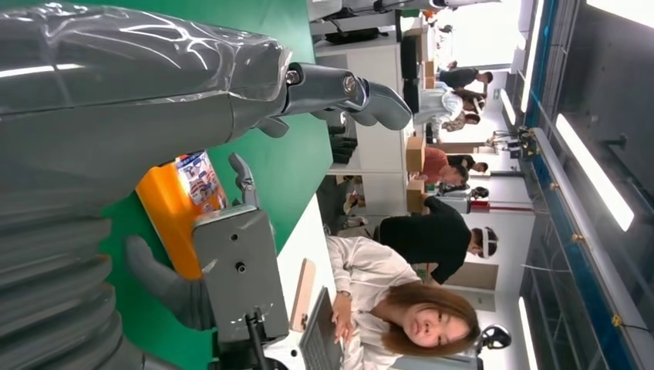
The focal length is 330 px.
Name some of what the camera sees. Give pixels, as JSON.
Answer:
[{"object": "bottle", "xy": [166, 216]}]

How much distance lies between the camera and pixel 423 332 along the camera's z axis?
831mm
